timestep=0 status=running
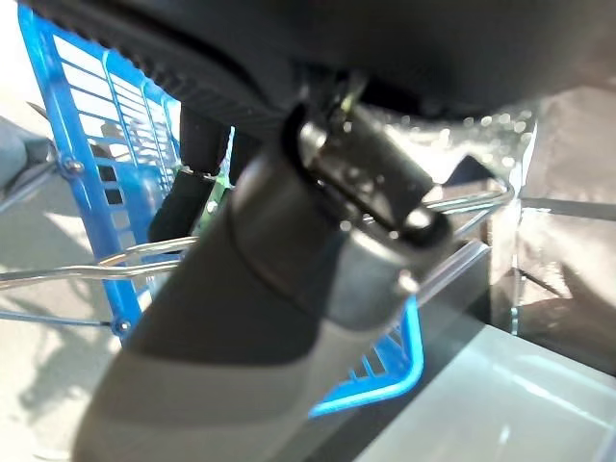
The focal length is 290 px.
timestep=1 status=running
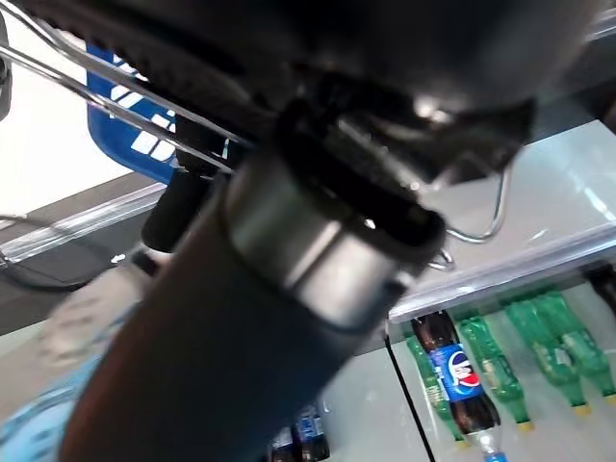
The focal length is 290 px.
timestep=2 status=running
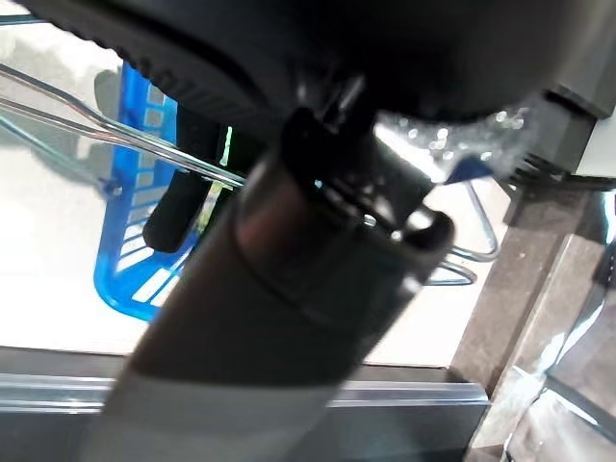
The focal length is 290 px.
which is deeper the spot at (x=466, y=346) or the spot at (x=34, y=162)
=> The spot at (x=466, y=346).
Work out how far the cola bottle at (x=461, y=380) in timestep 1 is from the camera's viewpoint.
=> 0.422 m.
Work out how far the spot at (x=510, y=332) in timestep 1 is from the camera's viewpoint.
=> 0.628 m.
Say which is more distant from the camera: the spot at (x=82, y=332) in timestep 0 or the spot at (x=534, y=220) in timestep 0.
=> The spot at (x=534, y=220) in timestep 0.
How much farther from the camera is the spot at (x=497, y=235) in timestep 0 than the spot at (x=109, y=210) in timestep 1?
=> 0.149 m.
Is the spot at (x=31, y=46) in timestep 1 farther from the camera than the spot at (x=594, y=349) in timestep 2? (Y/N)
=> N.
